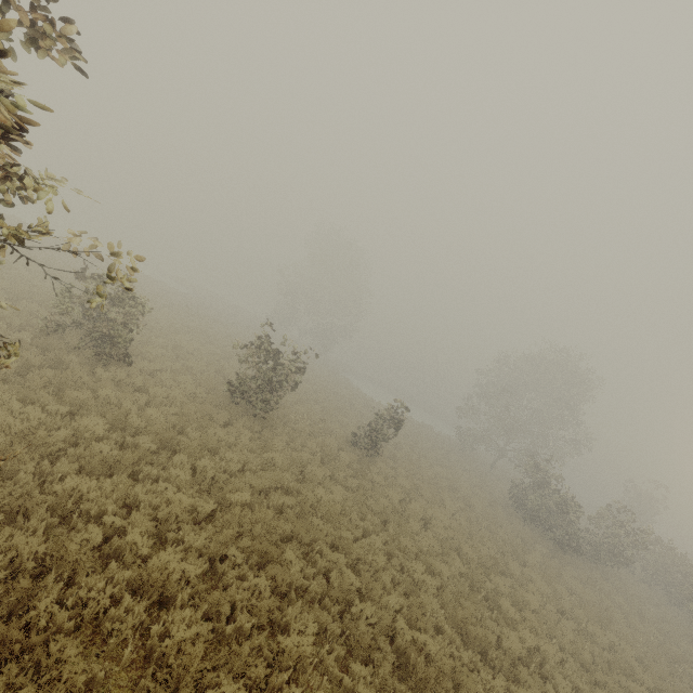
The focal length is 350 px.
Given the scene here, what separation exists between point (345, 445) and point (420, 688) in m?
11.9

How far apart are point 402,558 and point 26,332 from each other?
1333cm

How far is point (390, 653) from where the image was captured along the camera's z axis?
6.86 metres

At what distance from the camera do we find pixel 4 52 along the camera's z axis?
212cm

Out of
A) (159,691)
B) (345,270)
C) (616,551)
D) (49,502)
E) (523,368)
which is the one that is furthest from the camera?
(345,270)

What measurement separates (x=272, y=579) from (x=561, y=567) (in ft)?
53.1

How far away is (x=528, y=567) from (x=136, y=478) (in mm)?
14887

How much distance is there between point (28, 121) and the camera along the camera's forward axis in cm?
236

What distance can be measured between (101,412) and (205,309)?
98.8 feet

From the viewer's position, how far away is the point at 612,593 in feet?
56.4

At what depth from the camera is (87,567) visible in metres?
5.39

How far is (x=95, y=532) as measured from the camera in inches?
223

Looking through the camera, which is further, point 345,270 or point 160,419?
point 345,270

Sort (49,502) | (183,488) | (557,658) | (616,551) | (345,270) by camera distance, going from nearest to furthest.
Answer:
(49,502) < (183,488) < (557,658) < (616,551) < (345,270)

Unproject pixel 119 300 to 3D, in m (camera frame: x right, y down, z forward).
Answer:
(-8.05, -1.63, 12.30)

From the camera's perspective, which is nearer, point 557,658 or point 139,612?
point 139,612

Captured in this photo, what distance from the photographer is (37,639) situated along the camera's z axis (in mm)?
3875

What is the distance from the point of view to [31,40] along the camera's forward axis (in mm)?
3070

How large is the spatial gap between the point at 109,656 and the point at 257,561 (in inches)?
113

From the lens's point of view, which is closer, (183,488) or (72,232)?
(72,232)

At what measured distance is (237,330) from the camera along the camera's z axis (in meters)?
33.9
